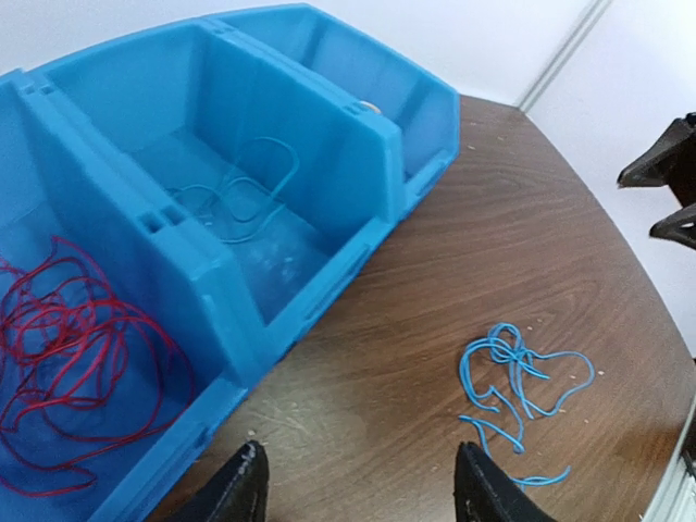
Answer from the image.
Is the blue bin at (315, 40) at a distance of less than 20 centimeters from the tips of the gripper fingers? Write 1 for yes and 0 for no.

0

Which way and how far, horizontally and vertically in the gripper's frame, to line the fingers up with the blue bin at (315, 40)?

left: 5.1 centimeters; up: 17.7 centimeters

